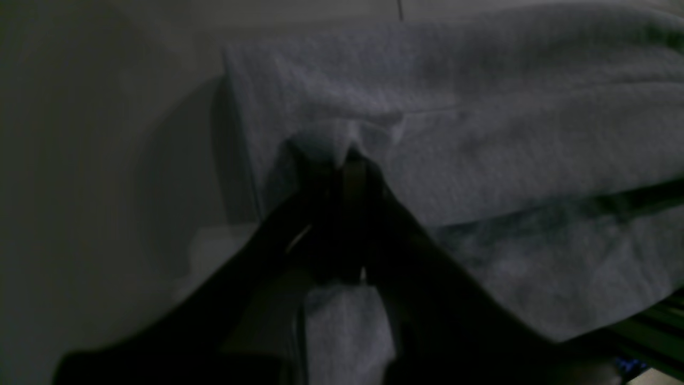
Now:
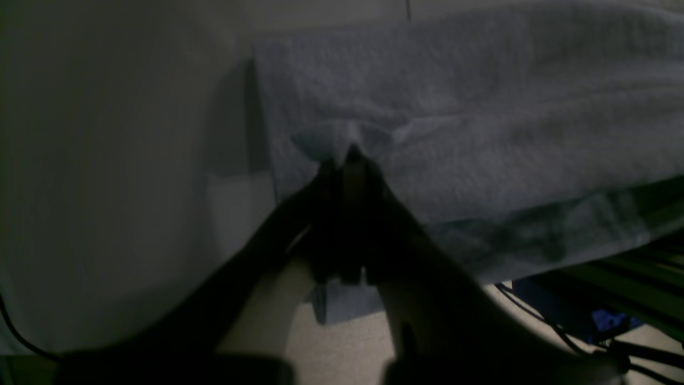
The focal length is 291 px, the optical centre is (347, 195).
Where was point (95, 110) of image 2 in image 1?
[11, 166]
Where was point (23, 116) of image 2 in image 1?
out of view
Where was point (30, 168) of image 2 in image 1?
out of view
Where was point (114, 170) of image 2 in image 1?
[34, 238]
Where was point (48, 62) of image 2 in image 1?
out of view
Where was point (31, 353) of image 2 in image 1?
out of view
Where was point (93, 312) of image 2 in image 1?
out of view
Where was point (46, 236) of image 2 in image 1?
out of view
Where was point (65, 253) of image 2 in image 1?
out of view
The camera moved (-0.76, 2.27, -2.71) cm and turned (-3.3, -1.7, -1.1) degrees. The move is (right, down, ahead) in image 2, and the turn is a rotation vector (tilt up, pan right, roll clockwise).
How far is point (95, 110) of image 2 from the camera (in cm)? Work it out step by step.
Same point in image 1: (11, 166)
Lens distortion: too large to triangulate
Estimated depth: about 15.5 cm
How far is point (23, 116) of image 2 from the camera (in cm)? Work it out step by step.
Same point in image 1: out of view, so can't triangulate
Estimated depth: about 15.1 cm
